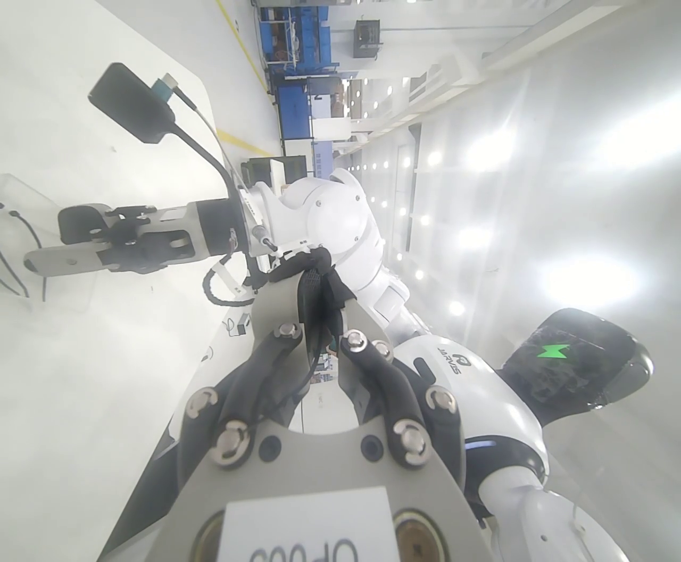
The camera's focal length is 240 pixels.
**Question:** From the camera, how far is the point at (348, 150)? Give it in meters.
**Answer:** Approximately 6.288 m.

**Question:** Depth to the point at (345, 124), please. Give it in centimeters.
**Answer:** 587.6 cm.

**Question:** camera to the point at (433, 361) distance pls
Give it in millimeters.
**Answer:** Around 491 mm.

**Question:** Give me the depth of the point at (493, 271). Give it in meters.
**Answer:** That's 4.356 m.

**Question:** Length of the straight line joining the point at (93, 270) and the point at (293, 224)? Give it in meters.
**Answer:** Best guess: 0.178 m.

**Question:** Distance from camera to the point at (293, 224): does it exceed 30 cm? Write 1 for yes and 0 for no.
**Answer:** 0

